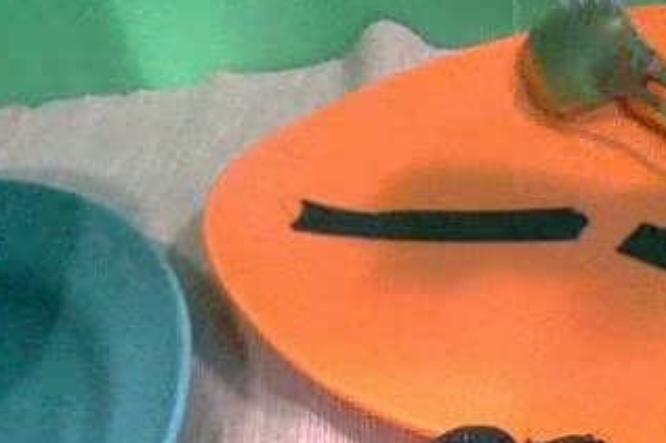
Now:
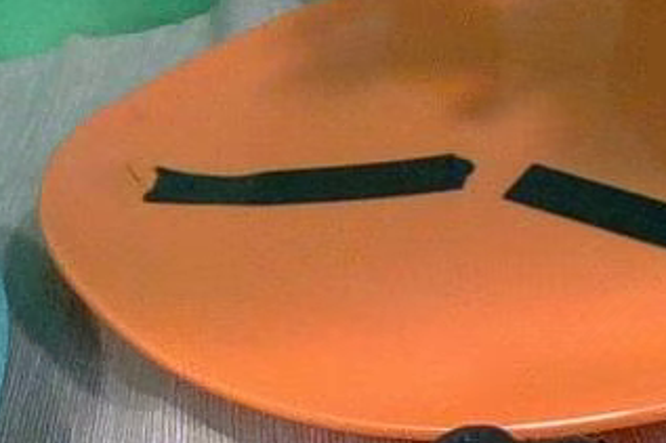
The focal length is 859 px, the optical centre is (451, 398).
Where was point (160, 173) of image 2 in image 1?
[305, 205]
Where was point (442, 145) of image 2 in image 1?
[560, 199]
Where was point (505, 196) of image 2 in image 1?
[616, 249]
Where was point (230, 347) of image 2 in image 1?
[372, 367]
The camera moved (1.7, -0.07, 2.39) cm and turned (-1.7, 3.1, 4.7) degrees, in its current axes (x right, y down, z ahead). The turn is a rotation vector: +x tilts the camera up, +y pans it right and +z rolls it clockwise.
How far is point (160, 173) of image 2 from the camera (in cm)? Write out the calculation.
In image 1: (305, 205)
Lens distortion: small
Corrected for the turn = (305, 205) rotated by (1.7, -3.1, -4.7) degrees = (239, 191)
Disparity in x = 239 - 160 = 79 px
Pixels from centre = 239 - 451 = -212 px
Depth = (focal length * move right - pixels from centre * move ahead) / disparity = (859 * 1.7 - (-212) * 2.39) / 79 = (1460.3 - (-506.68)) / 79 = 1966.98 / 79 = 24.9 cm
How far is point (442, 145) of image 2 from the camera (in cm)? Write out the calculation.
In image 1: (560, 199)
Lens distortion: small
Corrected for the turn = (560, 199) rotated by (1.7, -3.1, -4.7) degrees = (496, 167)
Disparity in x = 496 - 442 = 54 px
Pixels from centre = 496 - 451 = 45 px
Depth = (focal length * move right - pixels from centre * move ahead) / disparity = (859 * 1.7 - 45 * 2.39) / 54 = (1460.3 - 107.55) / 54 = 1352.75 / 54 = 25.1 cm
